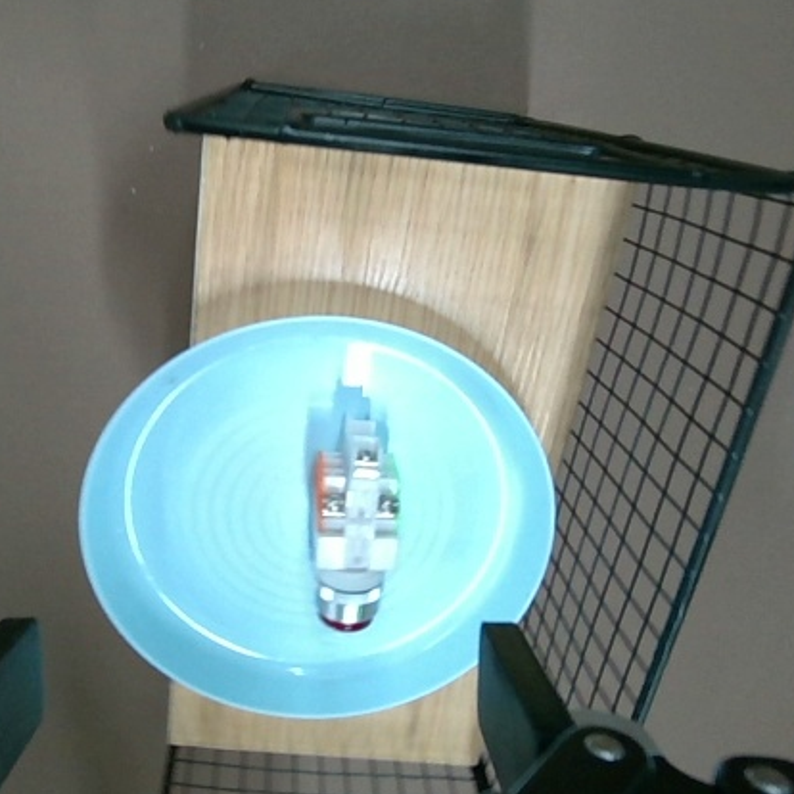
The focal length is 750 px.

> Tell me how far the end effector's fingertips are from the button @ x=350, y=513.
10.5 cm
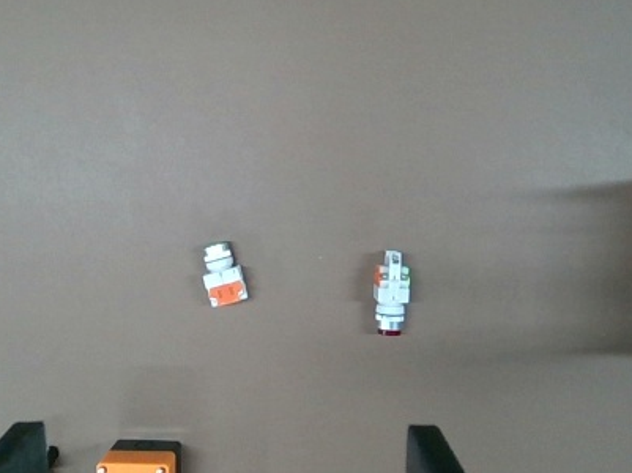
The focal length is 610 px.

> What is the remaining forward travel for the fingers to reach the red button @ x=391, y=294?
42.6 cm
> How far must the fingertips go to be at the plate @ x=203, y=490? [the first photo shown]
14.5 cm
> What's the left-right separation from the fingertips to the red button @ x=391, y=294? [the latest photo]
Right 13.2 cm
